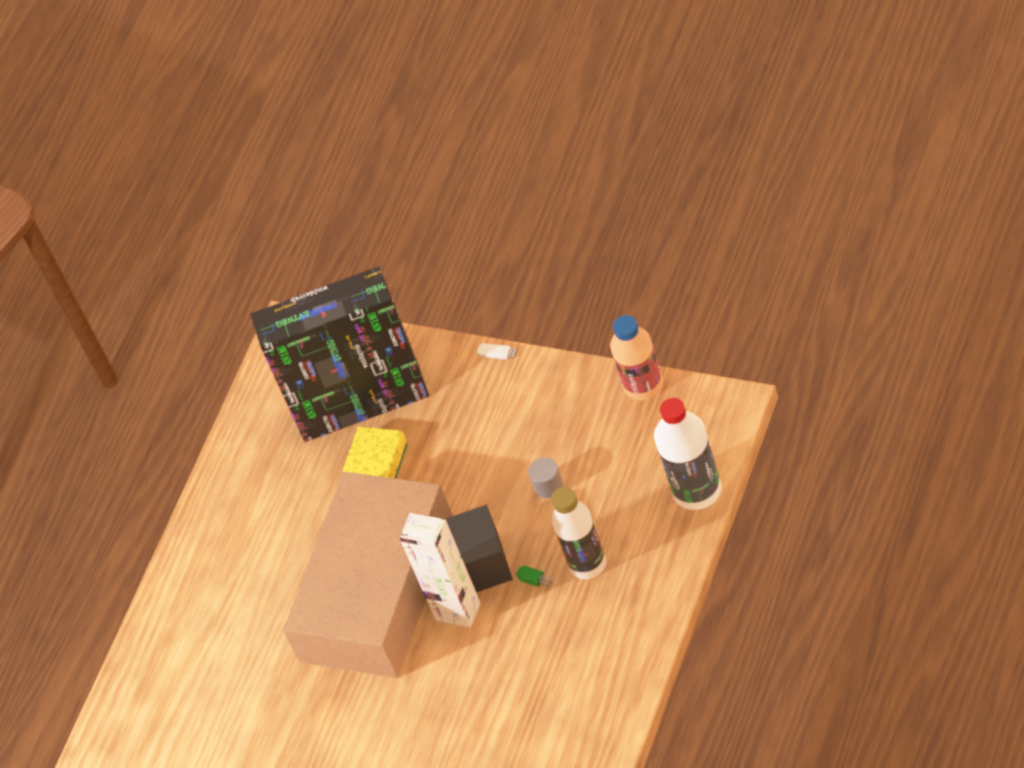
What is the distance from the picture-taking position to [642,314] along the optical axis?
5.443 meters

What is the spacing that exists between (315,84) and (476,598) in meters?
1.943

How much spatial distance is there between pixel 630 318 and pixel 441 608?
0.427 meters

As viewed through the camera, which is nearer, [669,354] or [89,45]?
[669,354]

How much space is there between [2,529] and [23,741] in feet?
1.328

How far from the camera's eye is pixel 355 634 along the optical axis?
13.316ft

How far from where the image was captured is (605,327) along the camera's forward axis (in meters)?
5.444

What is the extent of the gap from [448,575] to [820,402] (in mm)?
1374

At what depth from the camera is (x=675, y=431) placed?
404.1 cm

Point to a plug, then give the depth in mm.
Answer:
(534, 576), 4129 mm

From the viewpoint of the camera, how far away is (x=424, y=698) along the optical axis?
4078mm

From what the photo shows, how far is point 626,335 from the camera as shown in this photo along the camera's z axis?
4170 millimetres

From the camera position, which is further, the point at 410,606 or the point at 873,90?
the point at 873,90

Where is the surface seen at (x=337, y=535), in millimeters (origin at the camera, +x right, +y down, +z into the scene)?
(-213, 185, 4148)

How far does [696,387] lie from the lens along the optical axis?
13.968 feet

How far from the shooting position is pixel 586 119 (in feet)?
18.715

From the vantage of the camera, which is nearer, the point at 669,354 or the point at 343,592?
the point at 343,592

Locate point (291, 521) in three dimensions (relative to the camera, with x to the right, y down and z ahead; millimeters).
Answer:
(-277, 173, 4271)
